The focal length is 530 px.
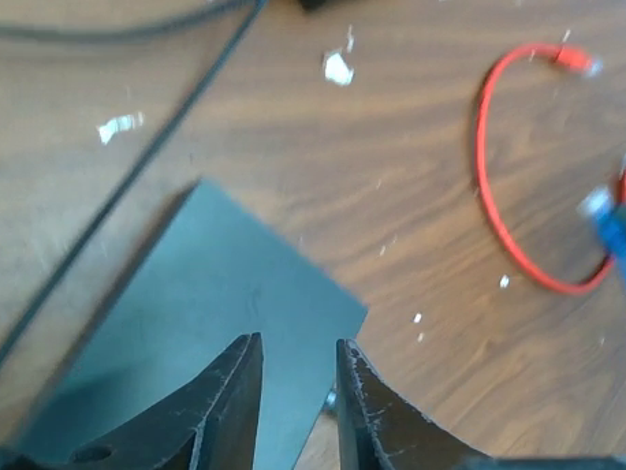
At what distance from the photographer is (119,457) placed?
69 mm

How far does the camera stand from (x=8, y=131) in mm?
201

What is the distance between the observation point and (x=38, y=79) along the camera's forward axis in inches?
8.24

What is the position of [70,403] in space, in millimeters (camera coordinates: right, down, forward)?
(-80, 56, 175)

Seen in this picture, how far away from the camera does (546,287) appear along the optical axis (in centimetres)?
36.9

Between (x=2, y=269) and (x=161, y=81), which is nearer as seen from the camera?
(x=2, y=269)

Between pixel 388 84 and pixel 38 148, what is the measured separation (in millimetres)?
189

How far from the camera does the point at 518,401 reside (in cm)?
33.8

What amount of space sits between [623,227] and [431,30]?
16.9 centimetres

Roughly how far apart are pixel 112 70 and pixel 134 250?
7.5cm

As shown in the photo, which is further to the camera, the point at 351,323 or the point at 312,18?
the point at 312,18

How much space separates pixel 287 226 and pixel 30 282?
0.372 feet

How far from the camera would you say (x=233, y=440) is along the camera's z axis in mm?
108

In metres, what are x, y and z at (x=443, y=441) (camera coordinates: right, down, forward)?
(0.021, 0.033, 0.081)

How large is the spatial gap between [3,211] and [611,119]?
1.492 ft

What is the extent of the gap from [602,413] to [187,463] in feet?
1.337

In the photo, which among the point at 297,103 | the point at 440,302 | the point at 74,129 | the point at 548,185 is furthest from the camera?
the point at 548,185

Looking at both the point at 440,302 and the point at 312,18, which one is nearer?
the point at 312,18

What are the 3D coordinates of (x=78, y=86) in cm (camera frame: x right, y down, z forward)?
(-9.3, -5.9, 21.7)

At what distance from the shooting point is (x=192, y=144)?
0.239 metres

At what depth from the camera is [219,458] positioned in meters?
0.093

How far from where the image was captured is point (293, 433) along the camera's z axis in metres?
0.217

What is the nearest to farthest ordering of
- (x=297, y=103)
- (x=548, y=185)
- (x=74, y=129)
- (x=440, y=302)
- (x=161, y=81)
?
(x=74, y=129) → (x=161, y=81) → (x=297, y=103) → (x=440, y=302) → (x=548, y=185)
